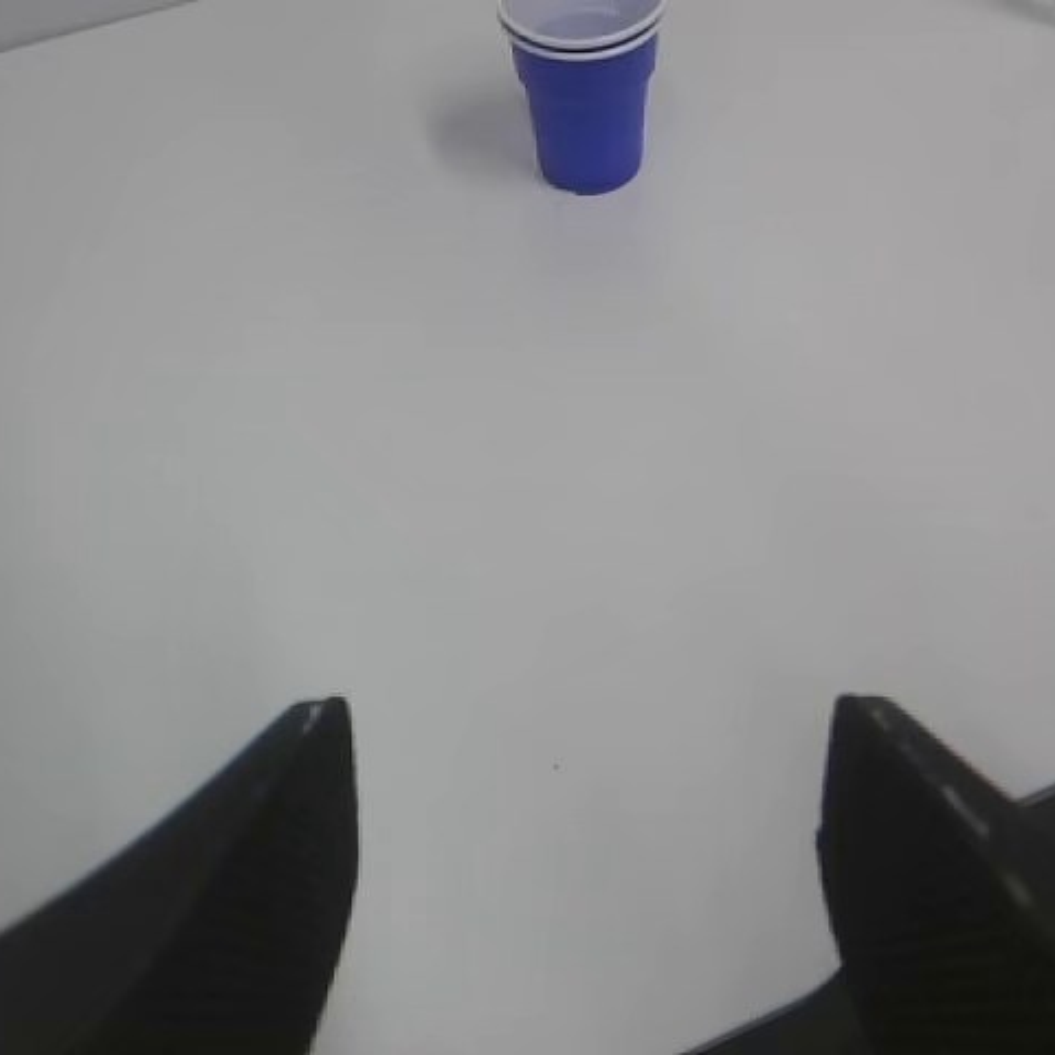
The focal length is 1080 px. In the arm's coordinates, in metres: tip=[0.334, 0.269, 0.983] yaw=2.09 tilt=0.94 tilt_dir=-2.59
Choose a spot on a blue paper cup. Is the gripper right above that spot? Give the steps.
Blue paper cup: pixel (587, 100)
Spot straight below the gripper: (610, 1036)
Offset right in the image: about -0.003 m
Offset up in the image: about 0.358 m
Image right, in the arm's axes = (cos(yaw), sin(yaw)) = (cos(2.09), sin(2.09)) = (-0.496, 0.868)
Image up, in the arm's axes = (-sin(yaw), cos(yaw)) = (-0.868, -0.496)
Move = offset right * image right + offset up * image up = -0.003 * (-0.496, 0.868) + 0.358 * (-0.868, -0.496) = (-0.309, -0.180) m
Target = tip + move = (0.334, 0.269) + (-0.309, -0.180) = (0.025, 0.089) m
Distance to move = sqrt((-0.309)^2 + (-0.180)^2) = 0.358 m
Lined up (within 0.02 m)? 0.358 >= 0.02, so no
